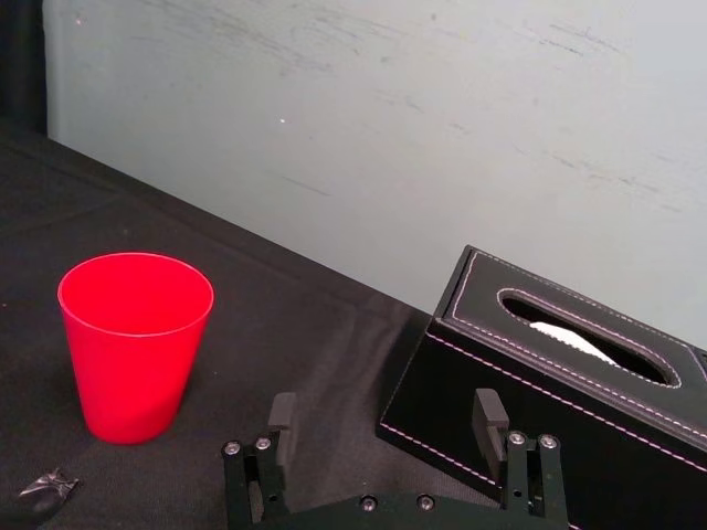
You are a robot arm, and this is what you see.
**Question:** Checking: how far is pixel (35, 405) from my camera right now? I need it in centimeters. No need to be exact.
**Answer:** 22

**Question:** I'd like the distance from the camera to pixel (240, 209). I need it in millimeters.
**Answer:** 781

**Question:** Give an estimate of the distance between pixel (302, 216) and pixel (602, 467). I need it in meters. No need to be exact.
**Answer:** 0.60

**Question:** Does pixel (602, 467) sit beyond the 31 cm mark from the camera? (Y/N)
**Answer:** N.

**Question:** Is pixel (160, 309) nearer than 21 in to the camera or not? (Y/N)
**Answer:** Y.

